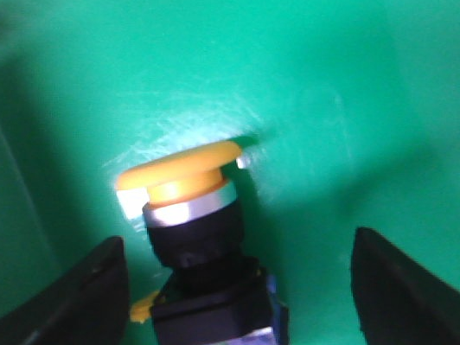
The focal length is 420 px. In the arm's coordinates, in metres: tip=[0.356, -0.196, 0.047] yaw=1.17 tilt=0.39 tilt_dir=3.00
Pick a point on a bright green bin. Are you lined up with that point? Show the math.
Bright green bin: at (360, 68)
Where the gripper would land: (252, 251)
Offset right in the picture ≈ 0.038 m
Offset up in the picture ≈ 0.059 m
Picture right, in the arm's axes = (cos(yaw), sin(yaw)) = (cos(1.17), sin(1.17)) = (0.390, 0.921)
Picture up, in the arm's axes = (-sin(yaw), cos(yaw)) = (-0.921, 0.390)
Move = offset right · picture right + offset up · picture up = 0.038 · (0.390, 0.921) + 0.059 · (-0.921, 0.390) = (-0.040, 0.058) m
Target = tip + move = (0.356, -0.196) + (-0.040, 0.058) = (0.316, -0.138) m
Distance to move = √((-0.040)² + 0.058²) = 0.070 m
Lined up (within 0.02 m)? 0.070 ≥ 0.02, so no
